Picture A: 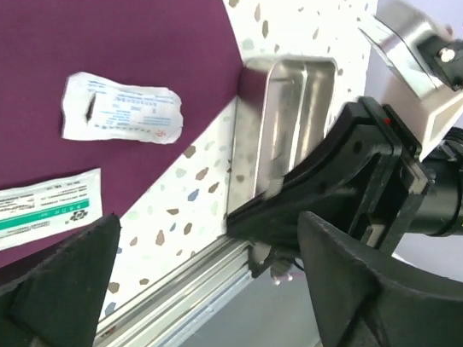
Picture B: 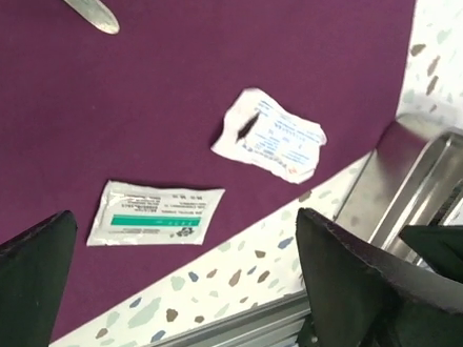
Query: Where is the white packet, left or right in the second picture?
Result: Left.
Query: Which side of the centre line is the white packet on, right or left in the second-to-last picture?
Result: Left.
